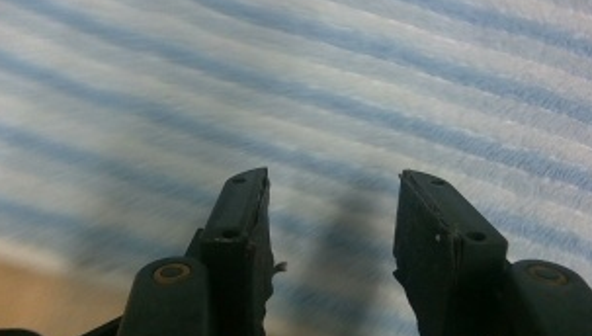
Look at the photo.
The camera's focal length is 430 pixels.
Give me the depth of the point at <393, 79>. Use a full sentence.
The point at <393, 79> sits 133 millimeters from the camera.
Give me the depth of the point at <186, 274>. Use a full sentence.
The point at <186, 274> sits 68 millimeters from the camera.
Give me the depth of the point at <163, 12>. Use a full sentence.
The point at <163, 12> sits 136 millimeters from the camera.
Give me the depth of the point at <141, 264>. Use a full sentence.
The point at <141, 264> sits 130 millimeters from the camera.
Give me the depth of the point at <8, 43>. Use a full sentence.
The point at <8, 43> sits 136 millimeters from the camera.
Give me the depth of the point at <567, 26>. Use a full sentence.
The point at <567, 26> sits 132 millimeters from the camera.
